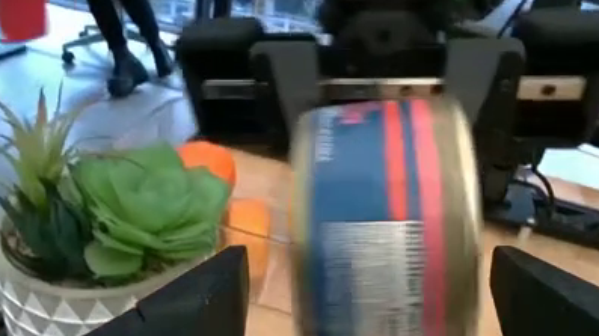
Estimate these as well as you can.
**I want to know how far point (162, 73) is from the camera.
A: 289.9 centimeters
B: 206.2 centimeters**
A

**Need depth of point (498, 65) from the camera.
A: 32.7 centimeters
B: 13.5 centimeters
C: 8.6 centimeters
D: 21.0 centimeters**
D

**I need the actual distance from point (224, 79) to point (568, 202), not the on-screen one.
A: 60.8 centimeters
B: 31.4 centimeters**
A

